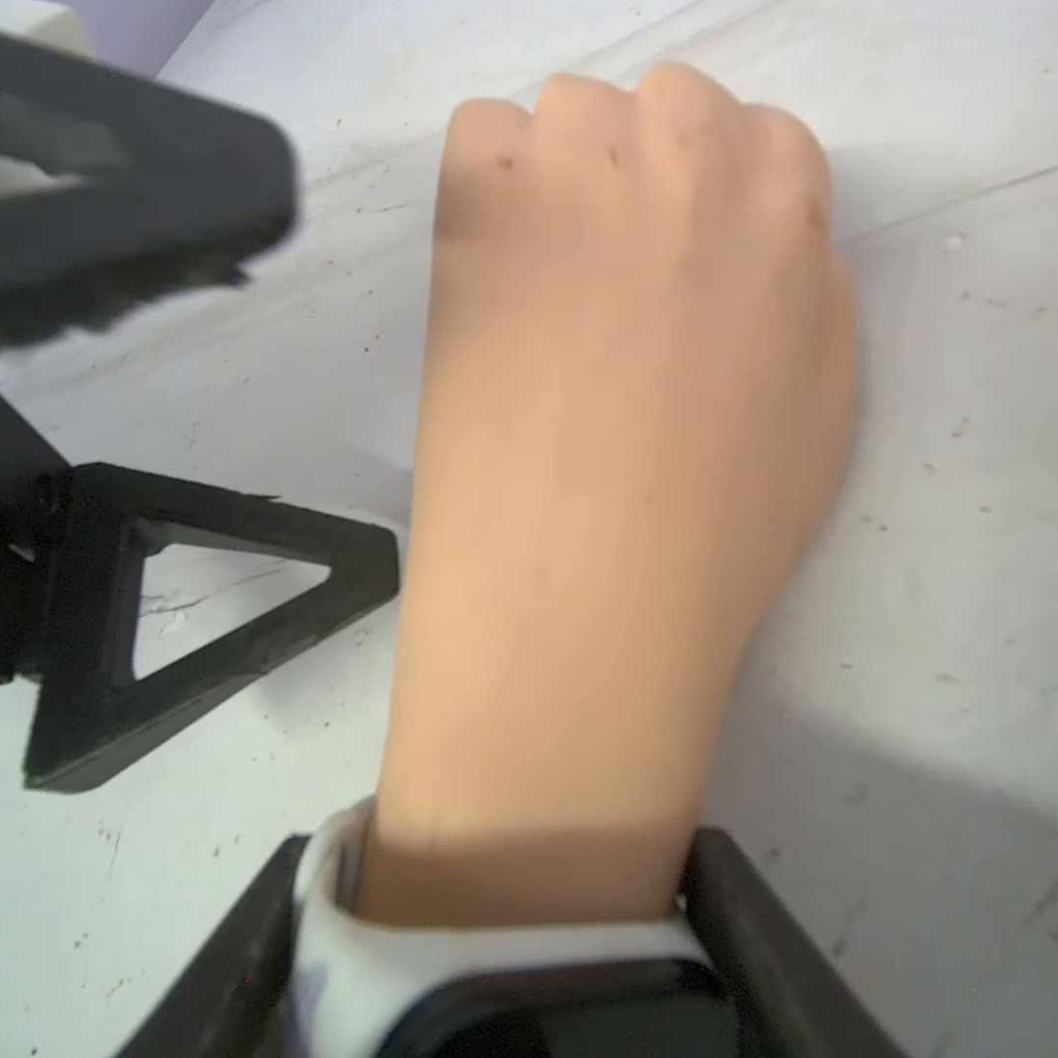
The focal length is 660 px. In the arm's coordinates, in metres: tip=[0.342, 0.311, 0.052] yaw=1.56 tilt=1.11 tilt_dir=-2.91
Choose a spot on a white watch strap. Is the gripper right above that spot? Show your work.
White watch strap: pixel (370, 968)
Where the gripper would land: (502, 871)
Offset right in the picture ≈ -0.002 m
Offset up in the picture ≈ -0.011 m
Picture right, in the arm's axes = (cos(yaw), sin(yaw)) = (cos(1.56), sin(1.56)) = (0.011, 1.000)
Picture up, in the arm's axes = (-sin(yaw), cos(yaw)) = (-1.000, 0.011)
Move = offset right × picture right + offset up × picture up = -0.002 × (0.011, 1.000) + (-0.011) × (-1.000, 0.011) = (0.011, -0.002) m
Goal = tip + move = (0.342, 0.311) + (0.011, -0.002) = (0.353, 0.309) m
Length of the move = √(0.011² + (-0.002)²) = 0.011 m
Lined up (within 0.02 m)? 0.011 < 0.02, so yes
